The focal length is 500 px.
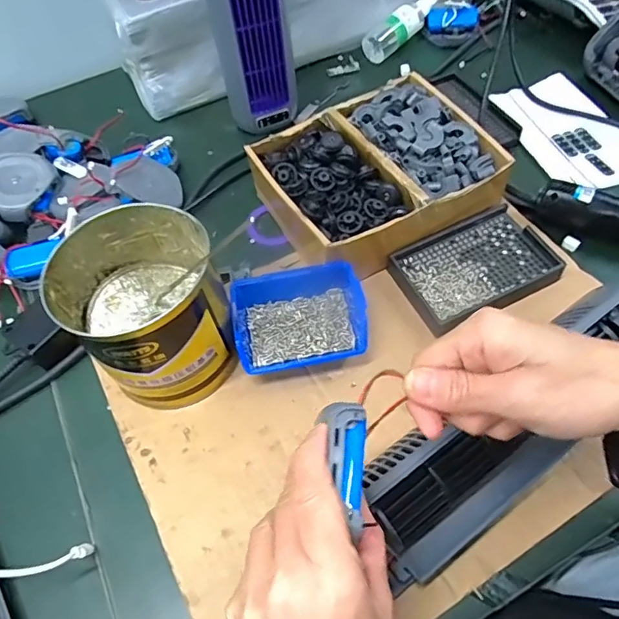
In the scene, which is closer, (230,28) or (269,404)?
(269,404)

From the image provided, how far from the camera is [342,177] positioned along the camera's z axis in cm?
47.3

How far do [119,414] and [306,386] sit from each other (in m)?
0.16

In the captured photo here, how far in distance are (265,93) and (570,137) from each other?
1.162 feet

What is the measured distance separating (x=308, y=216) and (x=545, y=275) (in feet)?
0.72

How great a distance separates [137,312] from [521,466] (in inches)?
12.45

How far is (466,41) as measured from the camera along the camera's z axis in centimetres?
67.2

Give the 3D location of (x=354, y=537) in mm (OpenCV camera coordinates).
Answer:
(20, 102, 224)

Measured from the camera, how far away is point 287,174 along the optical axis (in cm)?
47.2

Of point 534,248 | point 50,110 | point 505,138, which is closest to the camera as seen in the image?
point 534,248

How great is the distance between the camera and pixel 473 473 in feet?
1.06

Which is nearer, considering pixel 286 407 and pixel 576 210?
pixel 286 407

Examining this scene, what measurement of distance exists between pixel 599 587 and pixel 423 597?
0.821ft

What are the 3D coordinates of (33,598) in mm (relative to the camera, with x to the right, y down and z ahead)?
(-196, 206, 356)

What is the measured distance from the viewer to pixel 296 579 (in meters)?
0.21

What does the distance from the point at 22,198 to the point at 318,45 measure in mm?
426

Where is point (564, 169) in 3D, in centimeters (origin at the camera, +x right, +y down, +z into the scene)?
(28.2, -15.5, 55.2)

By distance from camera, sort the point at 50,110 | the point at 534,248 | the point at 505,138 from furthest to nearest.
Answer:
the point at 50,110
the point at 505,138
the point at 534,248

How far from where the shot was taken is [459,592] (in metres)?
0.34

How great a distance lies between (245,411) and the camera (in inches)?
16.46

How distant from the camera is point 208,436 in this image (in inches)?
16.10

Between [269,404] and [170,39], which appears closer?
[269,404]

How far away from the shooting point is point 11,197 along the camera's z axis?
0.53 meters
